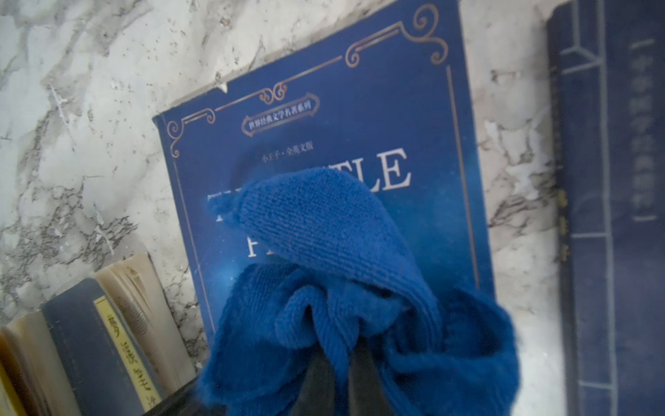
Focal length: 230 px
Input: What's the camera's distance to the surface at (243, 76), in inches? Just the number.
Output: 4.5
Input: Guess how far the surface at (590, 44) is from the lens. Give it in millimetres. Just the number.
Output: 68
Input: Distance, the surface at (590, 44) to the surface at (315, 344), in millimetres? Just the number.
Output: 119
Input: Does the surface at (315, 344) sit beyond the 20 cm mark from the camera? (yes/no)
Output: No
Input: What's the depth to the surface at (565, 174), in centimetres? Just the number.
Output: 7.6
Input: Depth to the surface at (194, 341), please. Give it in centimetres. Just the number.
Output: 14.9
